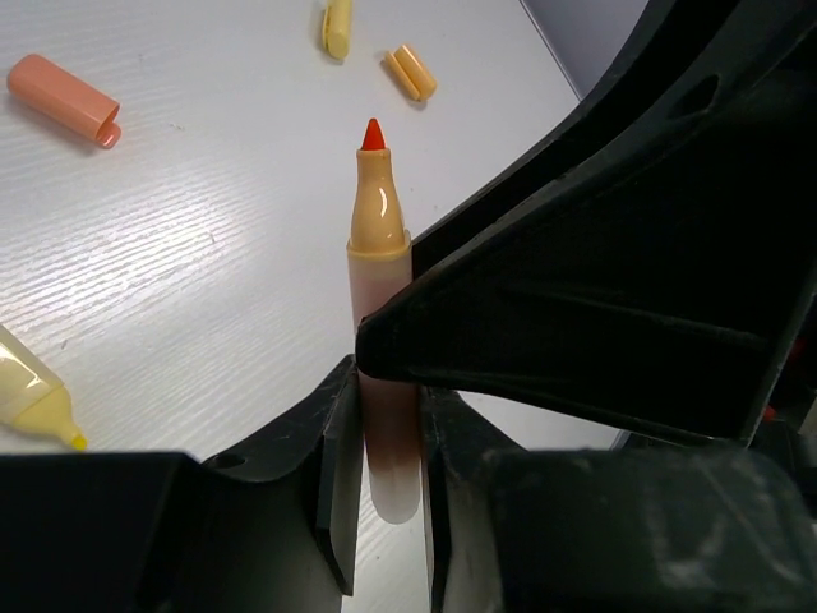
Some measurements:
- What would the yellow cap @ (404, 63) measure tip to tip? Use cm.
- Around 4.1 centimetres, longest side.
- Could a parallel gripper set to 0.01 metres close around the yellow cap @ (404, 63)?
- nope
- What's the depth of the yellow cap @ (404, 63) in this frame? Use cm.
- Approximately 37.8 centimetres.
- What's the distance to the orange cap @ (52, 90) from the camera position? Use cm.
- The depth is 22.5 centimetres.
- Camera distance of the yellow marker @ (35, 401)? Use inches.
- Roughly 7.6 inches from the viewpoint.
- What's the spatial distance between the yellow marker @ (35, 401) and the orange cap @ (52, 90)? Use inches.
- Around 5.5 inches, point to point.
